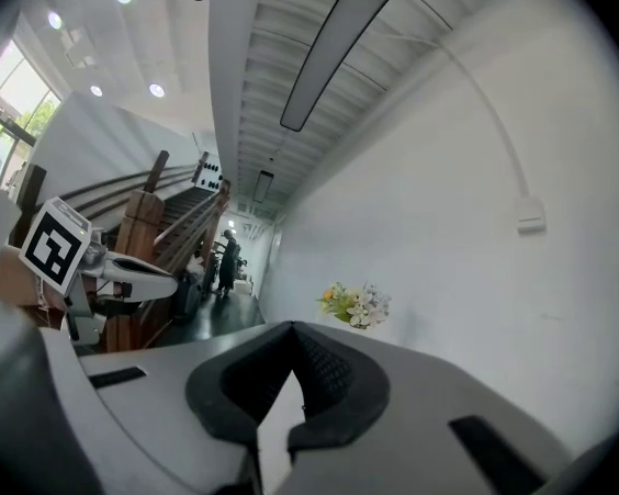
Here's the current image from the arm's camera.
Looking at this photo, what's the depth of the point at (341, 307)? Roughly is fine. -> 0.5 metres
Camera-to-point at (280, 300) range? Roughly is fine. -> 2.3 metres
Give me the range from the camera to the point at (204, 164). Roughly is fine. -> 4.2 metres
